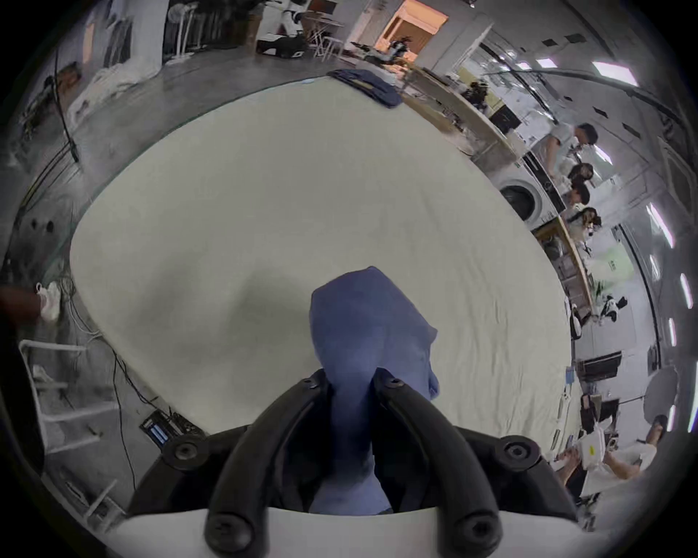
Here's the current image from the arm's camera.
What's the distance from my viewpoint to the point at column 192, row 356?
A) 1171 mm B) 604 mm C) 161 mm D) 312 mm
C

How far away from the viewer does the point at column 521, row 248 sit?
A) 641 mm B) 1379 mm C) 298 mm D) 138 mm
A

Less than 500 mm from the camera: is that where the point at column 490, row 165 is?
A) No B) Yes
A

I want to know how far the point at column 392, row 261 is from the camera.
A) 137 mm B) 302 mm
B

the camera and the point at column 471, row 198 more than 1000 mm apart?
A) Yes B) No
B

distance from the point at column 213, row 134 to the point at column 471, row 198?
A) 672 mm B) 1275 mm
A

